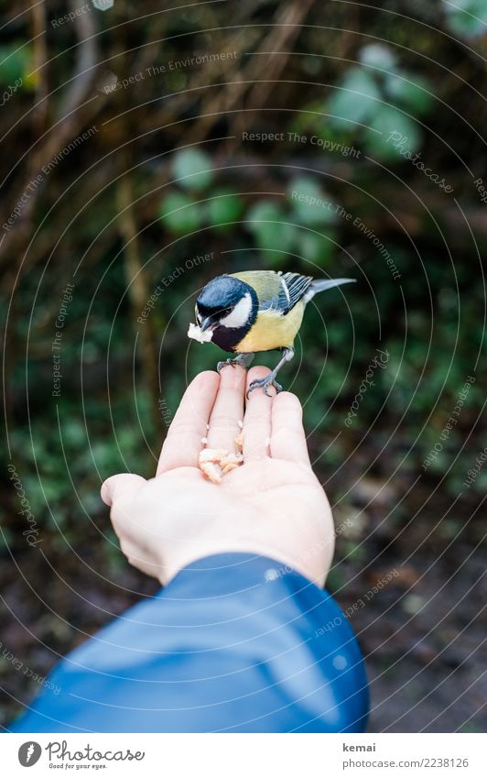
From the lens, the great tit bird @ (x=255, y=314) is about 69.3 cm away.
